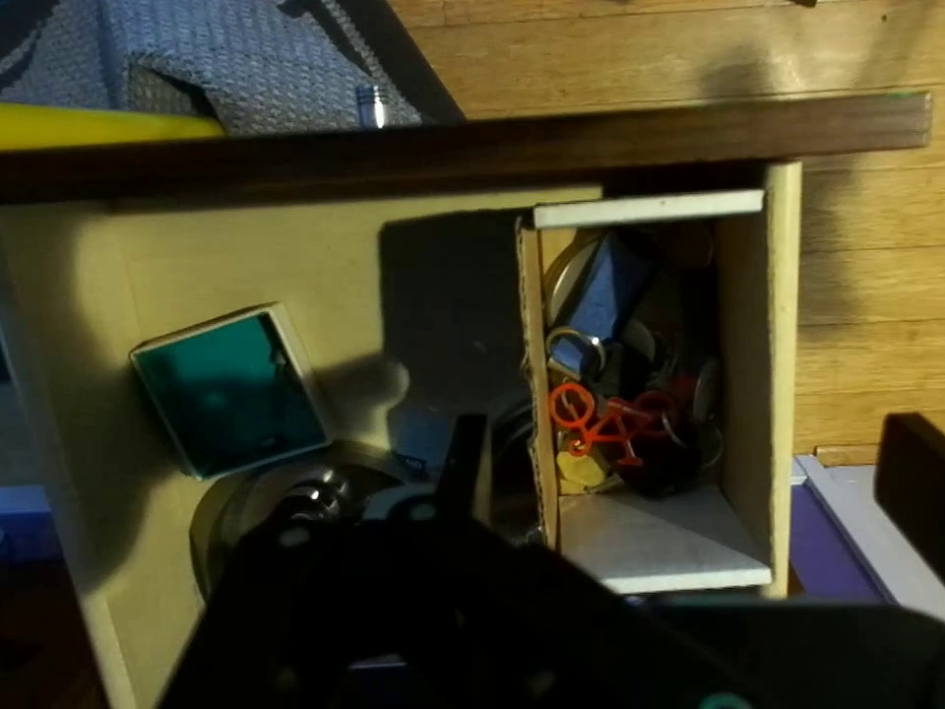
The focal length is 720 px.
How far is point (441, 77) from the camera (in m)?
1.250
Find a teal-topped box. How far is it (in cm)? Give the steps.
Pixel: (232, 395)
Edges: (205, 325), (253, 467)
Size in pixels = √((253 − 205)² + (467 − 325)²) = 150 px
True size ≈ 7.2 cm
Depth = focal length × true size ÷ size in pixels = 720 × 7.2 ÷ 150 = 34.6 cm
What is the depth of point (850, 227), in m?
1.307
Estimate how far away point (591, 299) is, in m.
0.311
